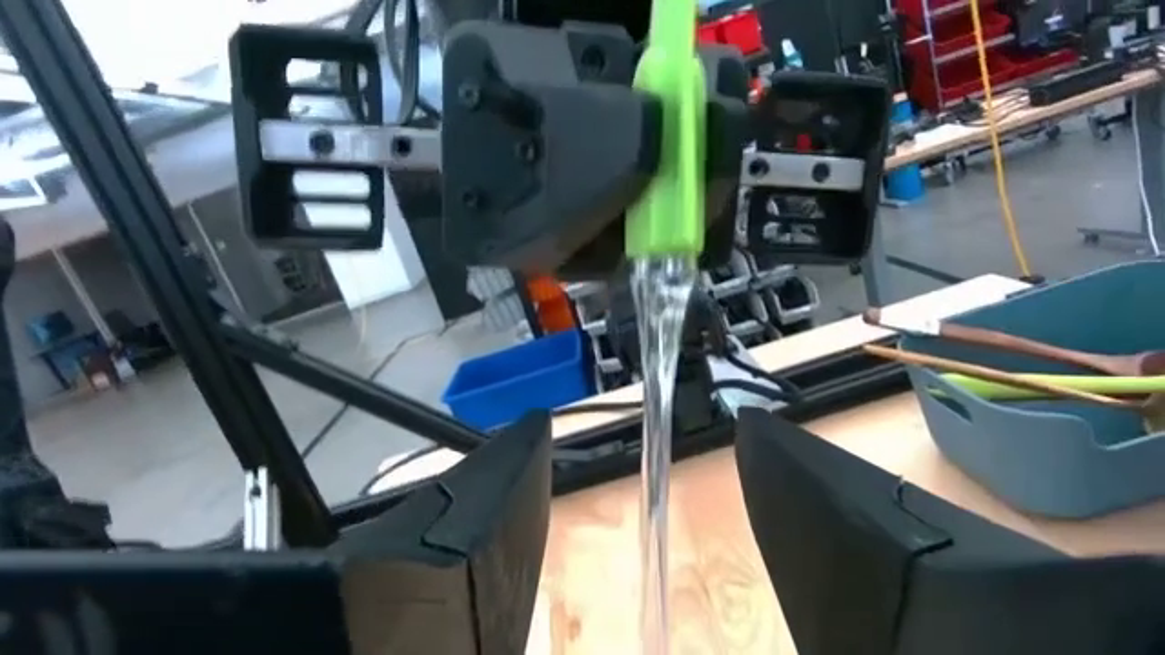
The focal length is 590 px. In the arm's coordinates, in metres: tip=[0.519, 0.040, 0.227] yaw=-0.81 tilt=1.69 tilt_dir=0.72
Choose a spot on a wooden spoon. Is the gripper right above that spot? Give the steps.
Wooden spoon: pixel (1131, 366)
Where the gripper would land: below the picture
Offset right in the picture ≈ 0.292 m
Offset up in the picture ≈ 0.247 m
Picture right, in the arm's axes = (cos(yaw), sin(yaw)) = (cos(-0.81), sin(-0.81)) = (0.689, -0.724)
Picture up, in the arm's axes = (-sin(yaw), cos(yaw)) = (0.724, 0.689)
Move = offset right × picture right + offset up × picture up = 0.292 × (0.689, -0.724) + 0.247 × (0.724, 0.689) = (0.380, -0.041) m
Target = tip + move = (0.519, 0.040) + (0.380, -0.041) = (0.899, -0.001) m
Length of the move = √(0.380² + (-0.041)²) = 0.382 m
Lined up (within 0.02 m)? 0.382 ≥ 0.02, so no
